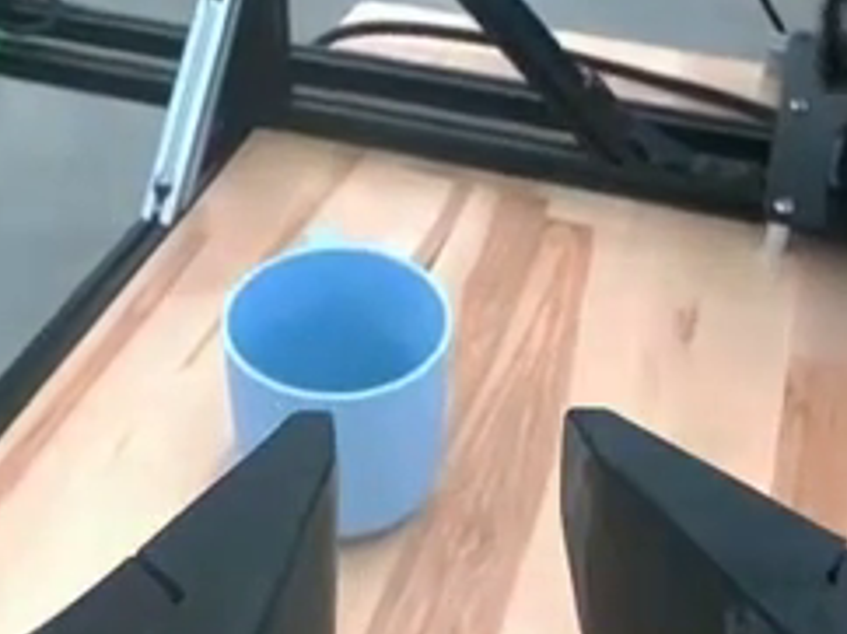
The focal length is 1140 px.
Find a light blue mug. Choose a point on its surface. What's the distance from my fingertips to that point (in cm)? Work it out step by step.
Where the fingertips would meet: pixel (451, 450), depth ≈ 10.9 cm
Light blue mug: pixel (341, 313), depth ≈ 46.4 cm
Forward = object depth - fingertip depth = 46.4 - 10.9 = 35.5 cm
Right of the fingertips ≈ -1.1 cm
Down from the fingertips ≈ 0.5 cm
Total distance = √(forward² + right² + down²) = √(35.5² + (-1.1)² + 0.5²) = 35.5 cm
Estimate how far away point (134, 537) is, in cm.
46.0
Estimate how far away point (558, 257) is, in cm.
59.6
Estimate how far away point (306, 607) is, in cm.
7.9
